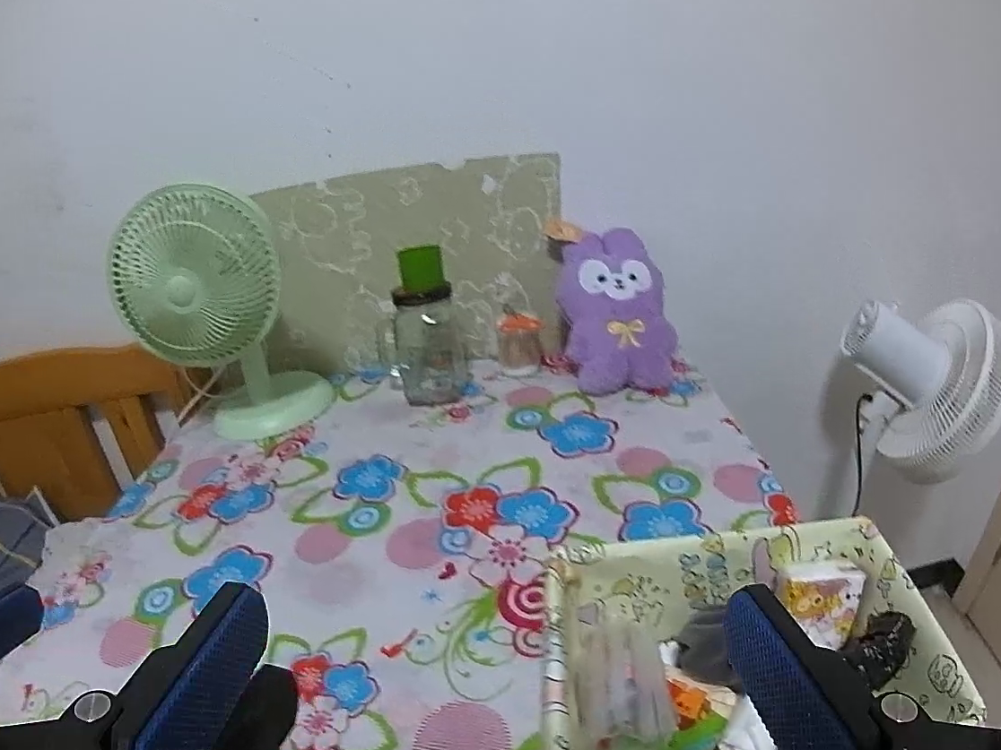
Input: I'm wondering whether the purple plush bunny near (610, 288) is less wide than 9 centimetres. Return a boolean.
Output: False
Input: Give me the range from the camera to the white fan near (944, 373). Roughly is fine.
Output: Around 58 centimetres
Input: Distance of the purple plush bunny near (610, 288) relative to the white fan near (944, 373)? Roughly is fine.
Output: Around 50 centimetres
